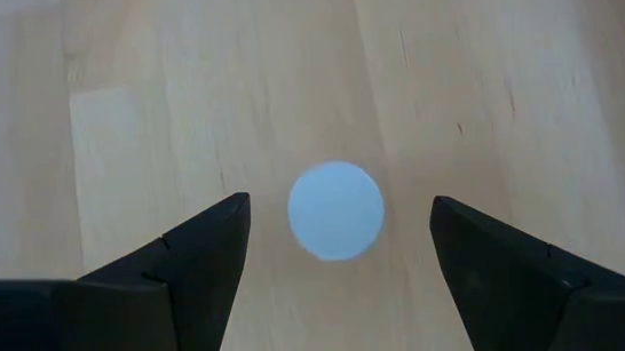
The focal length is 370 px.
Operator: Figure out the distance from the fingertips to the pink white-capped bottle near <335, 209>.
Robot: 11mm
